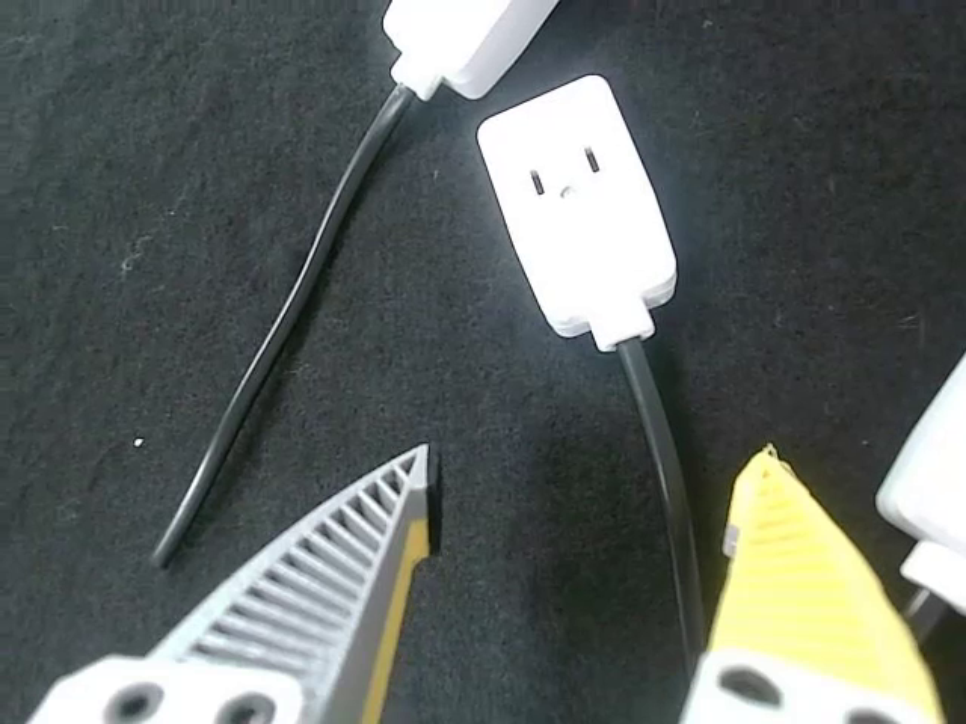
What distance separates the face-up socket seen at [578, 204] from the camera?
14.3cm
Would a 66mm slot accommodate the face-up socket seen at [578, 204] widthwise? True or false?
True
